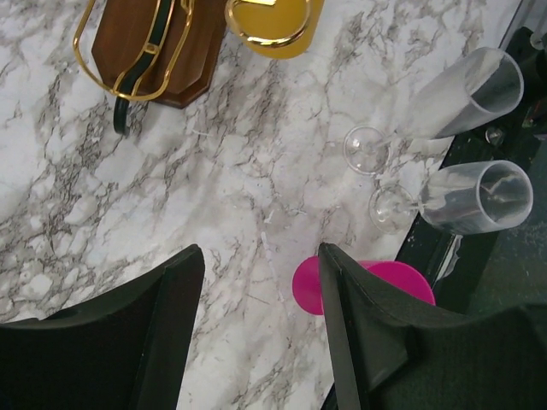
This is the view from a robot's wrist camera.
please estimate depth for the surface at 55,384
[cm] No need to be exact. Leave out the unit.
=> 5
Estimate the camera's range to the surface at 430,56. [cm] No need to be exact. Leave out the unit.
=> 49
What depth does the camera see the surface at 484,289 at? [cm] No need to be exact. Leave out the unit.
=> 47
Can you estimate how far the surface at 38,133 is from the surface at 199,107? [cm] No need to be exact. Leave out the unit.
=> 18
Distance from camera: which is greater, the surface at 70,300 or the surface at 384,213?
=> surface at 384,213
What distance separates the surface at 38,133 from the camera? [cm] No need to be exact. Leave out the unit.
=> 37
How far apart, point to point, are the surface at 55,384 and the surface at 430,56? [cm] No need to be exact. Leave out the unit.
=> 56
